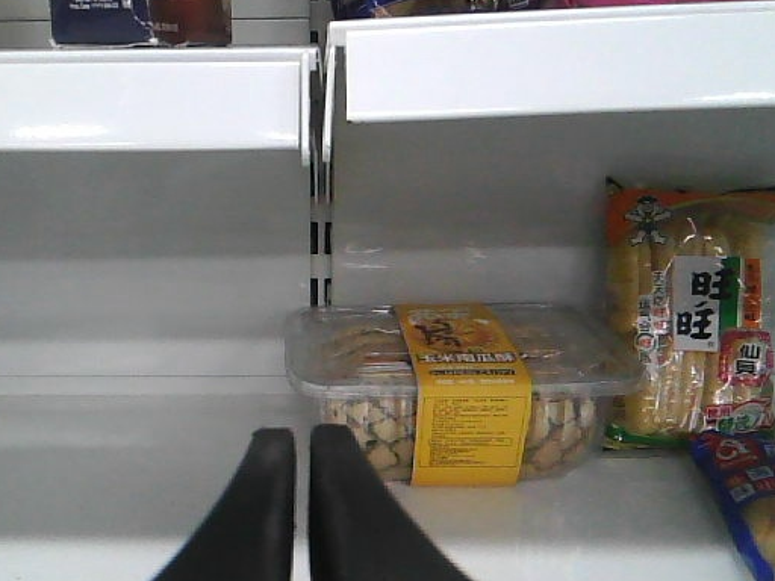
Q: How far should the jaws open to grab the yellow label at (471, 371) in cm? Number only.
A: 6.9
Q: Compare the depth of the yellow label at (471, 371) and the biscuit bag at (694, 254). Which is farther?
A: biscuit bag
